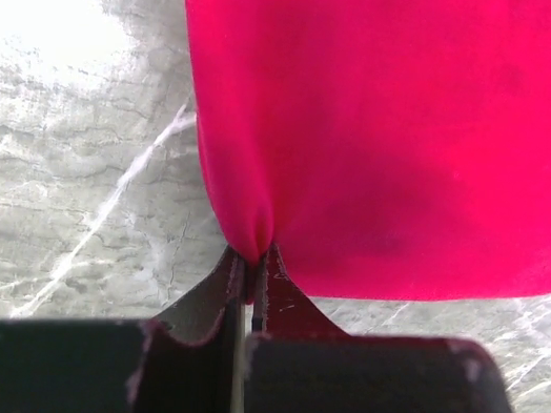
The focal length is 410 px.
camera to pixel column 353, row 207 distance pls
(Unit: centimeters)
around 14.4 centimeters
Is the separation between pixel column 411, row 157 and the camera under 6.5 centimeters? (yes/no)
no
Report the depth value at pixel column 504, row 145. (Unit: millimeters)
around 138 millimeters
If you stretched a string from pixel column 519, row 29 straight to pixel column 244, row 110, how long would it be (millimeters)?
around 82 millimeters
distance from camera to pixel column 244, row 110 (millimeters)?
around 119 millimeters
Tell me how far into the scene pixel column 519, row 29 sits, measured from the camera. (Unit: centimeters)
around 11.6 centimeters
